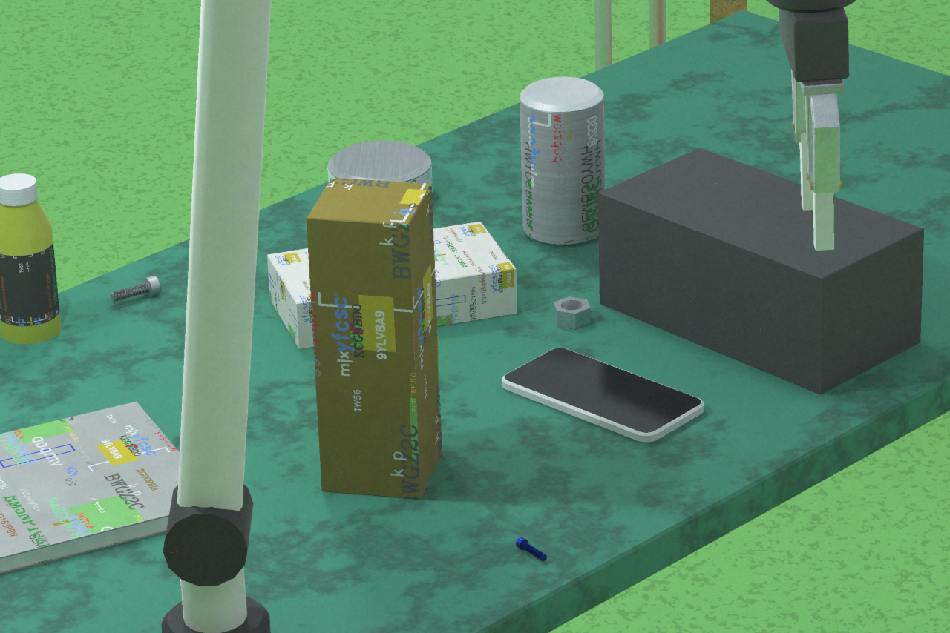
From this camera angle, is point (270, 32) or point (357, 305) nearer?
point (357, 305)

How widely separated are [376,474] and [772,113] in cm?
73.1

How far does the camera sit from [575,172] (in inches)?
105.59

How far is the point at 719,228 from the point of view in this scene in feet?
8.242

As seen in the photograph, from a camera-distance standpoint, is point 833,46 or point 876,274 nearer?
point 833,46

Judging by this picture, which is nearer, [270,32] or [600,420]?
[600,420]

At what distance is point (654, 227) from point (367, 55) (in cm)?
267.2

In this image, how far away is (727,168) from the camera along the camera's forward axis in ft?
8.559

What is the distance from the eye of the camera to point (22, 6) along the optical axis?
5.408 metres

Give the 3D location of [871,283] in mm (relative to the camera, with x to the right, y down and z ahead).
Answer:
(288, -24, 2477)

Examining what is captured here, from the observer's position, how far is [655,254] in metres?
2.553

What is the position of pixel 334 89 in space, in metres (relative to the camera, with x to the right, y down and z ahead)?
(-0.208, -0.337, 5.062)

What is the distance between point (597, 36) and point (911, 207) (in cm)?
139.7

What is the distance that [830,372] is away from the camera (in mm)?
2474

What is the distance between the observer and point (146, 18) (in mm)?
5342

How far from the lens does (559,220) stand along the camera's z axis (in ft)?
8.856

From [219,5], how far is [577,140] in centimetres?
75.2

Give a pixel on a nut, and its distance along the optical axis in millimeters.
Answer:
(571,313), 2577 millimeters
